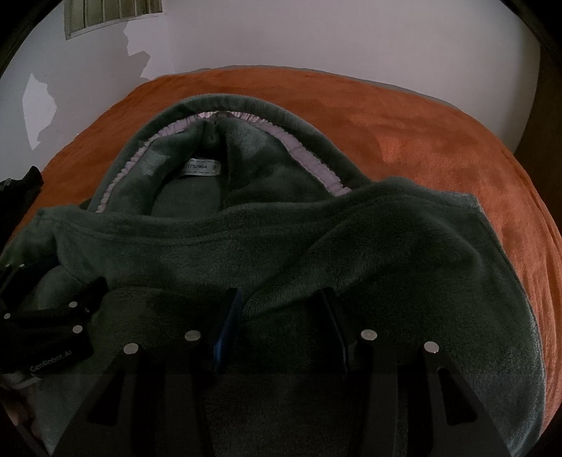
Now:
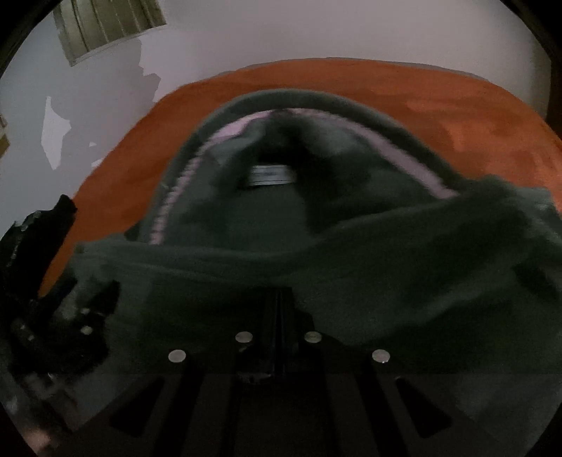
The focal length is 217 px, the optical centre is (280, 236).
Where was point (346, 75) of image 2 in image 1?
[304, 86]
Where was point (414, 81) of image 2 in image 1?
[370, 98]
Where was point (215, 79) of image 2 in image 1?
[189, 75]
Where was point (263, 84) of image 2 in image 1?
[227, 86]
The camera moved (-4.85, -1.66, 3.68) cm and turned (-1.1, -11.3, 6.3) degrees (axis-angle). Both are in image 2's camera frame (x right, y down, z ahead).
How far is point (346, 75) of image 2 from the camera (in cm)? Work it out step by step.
In image 1: (304, 86)
Lens distortion: too large to triangulate
Depth by eye ≈ 37.1 cm
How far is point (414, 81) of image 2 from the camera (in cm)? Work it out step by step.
In image 1: (370, 98)
Lens distortion: too large to triangulate
Depth by eye ≈ 31.7 cm
